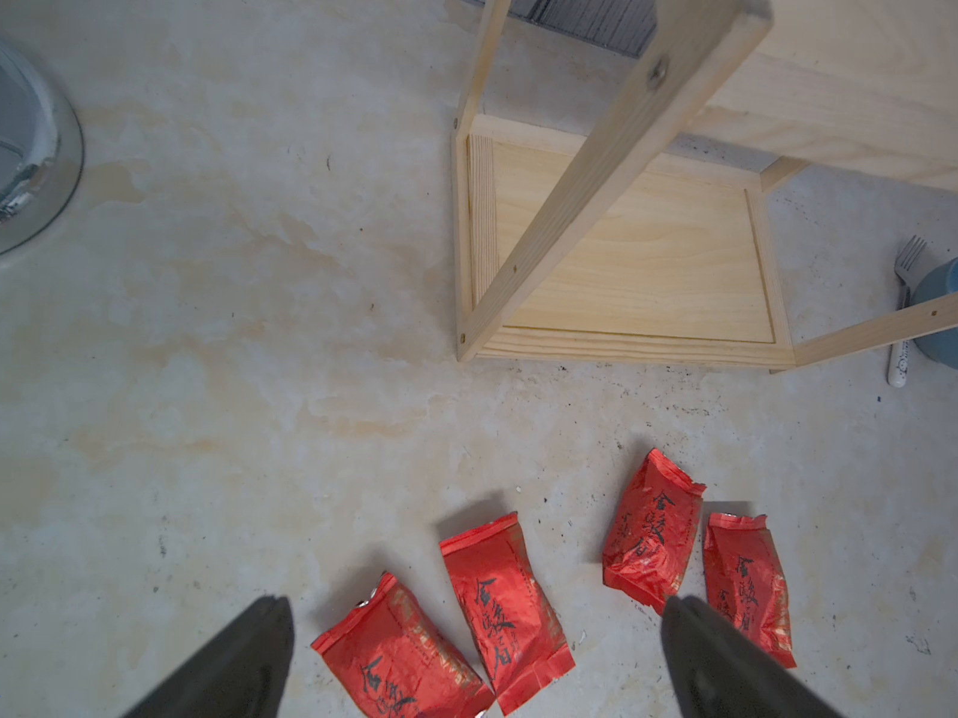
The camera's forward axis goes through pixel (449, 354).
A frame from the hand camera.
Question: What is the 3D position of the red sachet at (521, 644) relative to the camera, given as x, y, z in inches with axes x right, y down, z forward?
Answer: (1.3, 5.9, 9.7)

